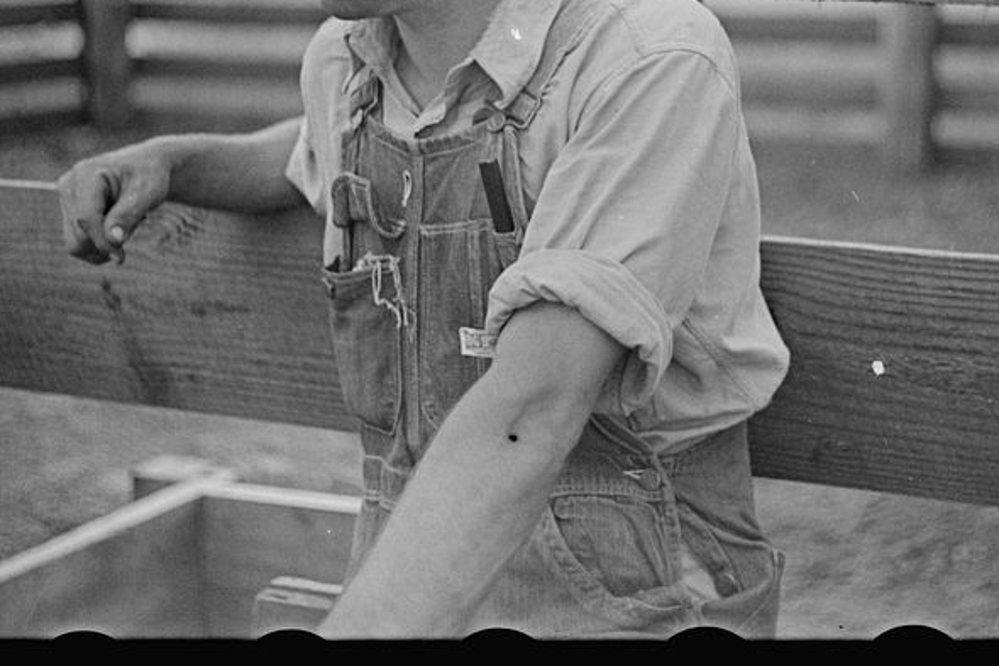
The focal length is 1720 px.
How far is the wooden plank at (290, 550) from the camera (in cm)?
197.4
